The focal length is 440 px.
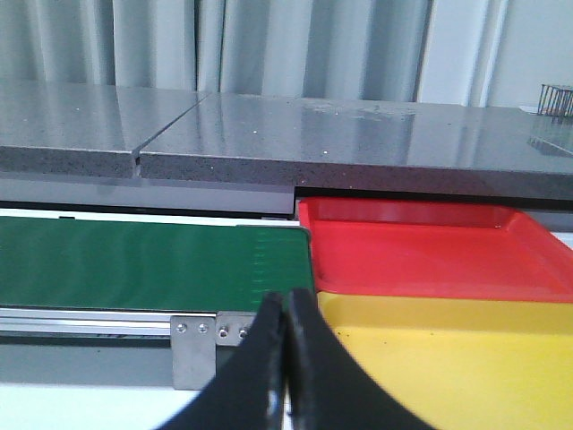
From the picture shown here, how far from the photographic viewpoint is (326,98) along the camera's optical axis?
1228 mm

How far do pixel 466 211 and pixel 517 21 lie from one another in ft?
2.404

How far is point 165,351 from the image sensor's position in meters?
0.388

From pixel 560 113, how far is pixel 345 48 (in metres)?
0.560

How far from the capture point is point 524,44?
1.129 m

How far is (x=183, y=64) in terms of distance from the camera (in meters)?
1.159

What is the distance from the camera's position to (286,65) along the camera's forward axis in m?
1.192

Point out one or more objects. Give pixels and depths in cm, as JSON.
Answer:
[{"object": "red tray", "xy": [421, 246], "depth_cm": 58.5}, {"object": "yellow tray", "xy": [457, 359], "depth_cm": 38.8}]

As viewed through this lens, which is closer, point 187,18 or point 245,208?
point 245,208

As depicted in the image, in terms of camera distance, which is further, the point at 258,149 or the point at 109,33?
the point at 109,33

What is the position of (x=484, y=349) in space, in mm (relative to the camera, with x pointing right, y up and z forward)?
(182, -131, 402)

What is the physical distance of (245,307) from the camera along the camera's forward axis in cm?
33.4

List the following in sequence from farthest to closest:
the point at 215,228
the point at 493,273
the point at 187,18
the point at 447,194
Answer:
the point at 187,18 > the point at 447,194 > the point at 493,273 > the point at 215,228

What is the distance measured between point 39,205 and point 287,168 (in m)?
0.368

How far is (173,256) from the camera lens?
401 mm

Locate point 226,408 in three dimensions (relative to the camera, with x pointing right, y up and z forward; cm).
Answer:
(-0.8, -3.0, 6.5)

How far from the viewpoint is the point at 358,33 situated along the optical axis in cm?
114.7

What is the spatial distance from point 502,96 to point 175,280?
1112 millimetres
